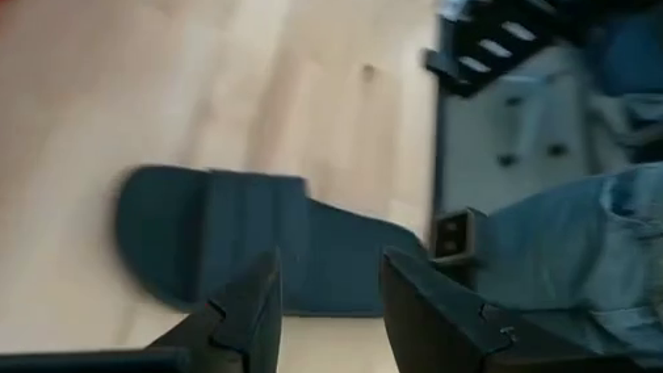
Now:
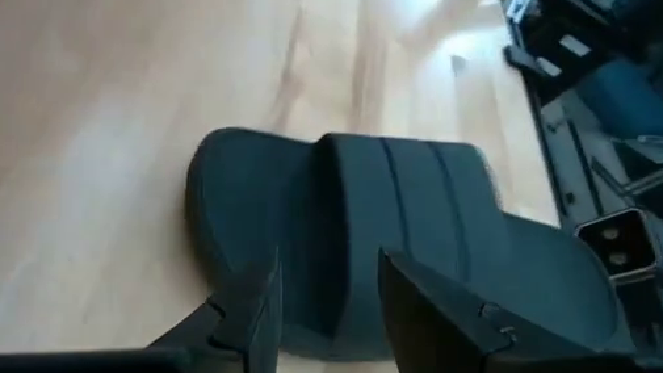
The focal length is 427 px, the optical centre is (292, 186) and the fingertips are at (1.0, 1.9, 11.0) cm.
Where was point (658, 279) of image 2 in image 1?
[471, 262]
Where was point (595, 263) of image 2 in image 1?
[420, 249]
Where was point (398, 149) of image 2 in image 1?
[249, 183]
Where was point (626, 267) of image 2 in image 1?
[451, 252]
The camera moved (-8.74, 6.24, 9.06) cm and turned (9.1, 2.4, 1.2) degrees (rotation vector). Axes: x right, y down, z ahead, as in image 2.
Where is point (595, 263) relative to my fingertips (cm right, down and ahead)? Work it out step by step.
In image 1: (420, 249)
Lens distortion: small
Without the rotation = (420, 249) rotated by (-9.1, -2.4, -1.2) degrees = (407, 317)
Disparity in x = 407 − 595 = -188 px
Pixels from centre = 407 − 292 = 115 px
Depth = (focal length × move right − pixels from centre × move ahead) ÷ disparity = (427 × (-8.74) − 115 × 9.06) ÷ (-188) = (-3731.98 − 1041.9) ÷ (-188) = -4773.88 ÷ (-188) = 25.4 cm
Right of the camera ≈ 18.3 cm
Down from the camera ≈ 4.6 cm
Offset = (right, down, depth) − fingertips = (18.3, 4.6, 25.4) − (1.0, 1.9, 11.0) = (17.3, 2.7, 14.4) cm
If I closed now, would that point be between the fingertips? no
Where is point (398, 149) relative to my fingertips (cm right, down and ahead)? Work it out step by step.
In image 1: (249, 183)
Lens distortion: small
Without the rotation = (249, 183) rotated by (-9.1, -2.4, -1.2) degrees = (231, 253)
Disparity in x = 231 − 398 = -167 px
Pixels from centre = 231 − 292 = -61 px
Depth = (focal length × move right − pixels from centre × move ahead) ÷ disparity = (427 × (-8.74) − (-61) × 9.06) ÷ (-167) = (-3731.98 − (-552.66)) ÷ (-167) = -3179.32 ÷ (-167) = 19.0 cm
Right of the camera = (x − centre x) × depth ÷ focal length = (398 − 292) × 19.0 ÷ 427 = 4.7 cm
Down from the camera = (y − centre y) × depth ÷ focal length = (149 − 186) × 19.0 ÷ 427 = -1.6 cm
Offset = (right, down, depth) − fingertips = (4.7, -1.6, 19.0) − (1.0, 1.9, 11.0) = (3.7, -3.5, 8.0) cm
If I closed now, would that point be between the fingertips? no
